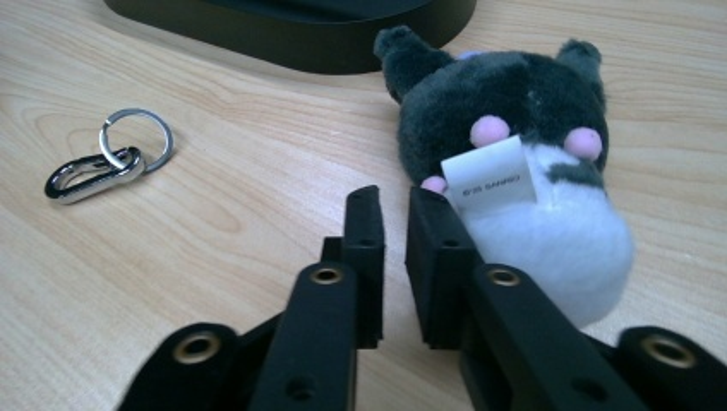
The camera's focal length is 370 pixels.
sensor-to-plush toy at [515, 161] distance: 8 centimetres
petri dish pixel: Not visible
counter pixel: [215, 238]
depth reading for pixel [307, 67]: 20 centimetres
